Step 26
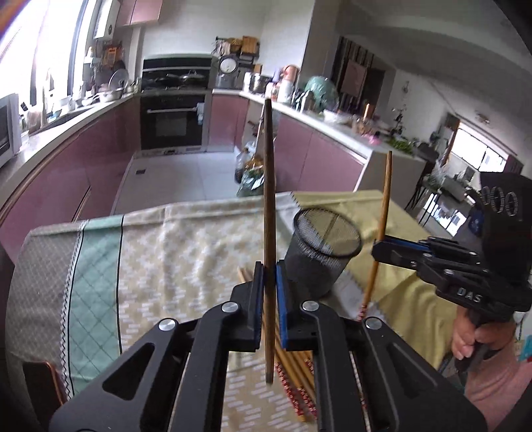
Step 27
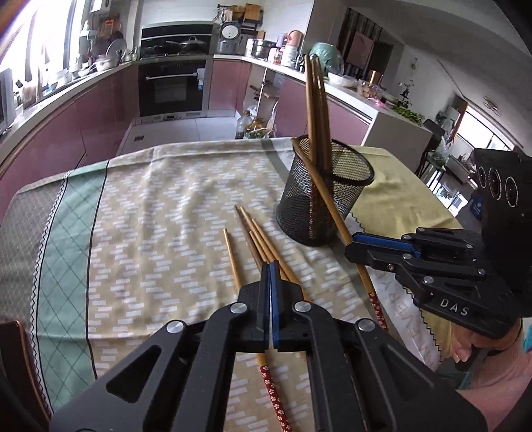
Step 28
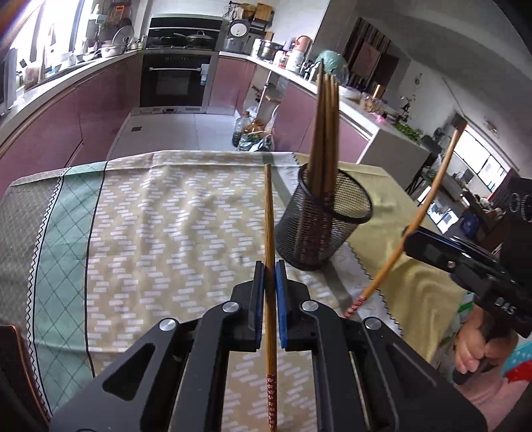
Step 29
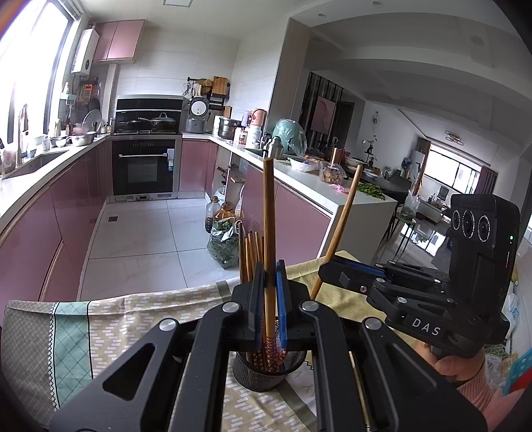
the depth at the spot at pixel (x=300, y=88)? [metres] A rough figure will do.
~3.0 m
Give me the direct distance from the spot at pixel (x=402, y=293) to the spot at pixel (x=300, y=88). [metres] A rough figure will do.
~3.7 m
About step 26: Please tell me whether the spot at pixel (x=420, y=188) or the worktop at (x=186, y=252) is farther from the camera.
the spot at pixel (x=420, y=188)
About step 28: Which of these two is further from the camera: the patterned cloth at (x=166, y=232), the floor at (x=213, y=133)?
the floor
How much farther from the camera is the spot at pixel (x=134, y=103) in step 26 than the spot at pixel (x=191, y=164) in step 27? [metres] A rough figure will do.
1.3 m
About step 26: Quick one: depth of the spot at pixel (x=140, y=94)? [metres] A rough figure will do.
~1.6 m
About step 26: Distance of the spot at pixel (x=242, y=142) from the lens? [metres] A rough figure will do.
~2.2 m
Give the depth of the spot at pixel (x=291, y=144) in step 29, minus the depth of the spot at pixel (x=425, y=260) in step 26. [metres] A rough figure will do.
1.6 m
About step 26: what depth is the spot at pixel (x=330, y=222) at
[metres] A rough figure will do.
~0.3 m
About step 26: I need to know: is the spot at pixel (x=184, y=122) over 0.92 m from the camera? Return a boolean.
true
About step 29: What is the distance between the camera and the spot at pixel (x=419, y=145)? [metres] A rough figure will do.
~5.0 m
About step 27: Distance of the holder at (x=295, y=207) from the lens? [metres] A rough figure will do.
~0.2 m
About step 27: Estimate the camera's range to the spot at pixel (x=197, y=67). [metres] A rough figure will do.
~1.7 m
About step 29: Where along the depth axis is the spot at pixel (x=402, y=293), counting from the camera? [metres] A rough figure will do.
~0.1 m
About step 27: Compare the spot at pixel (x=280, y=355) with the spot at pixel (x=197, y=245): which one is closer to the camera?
the spot at pixel (x=280, y=355)
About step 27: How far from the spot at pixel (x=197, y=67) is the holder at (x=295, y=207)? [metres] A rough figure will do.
~2.3 m
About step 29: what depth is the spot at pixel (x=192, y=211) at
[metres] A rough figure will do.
~2.2 m
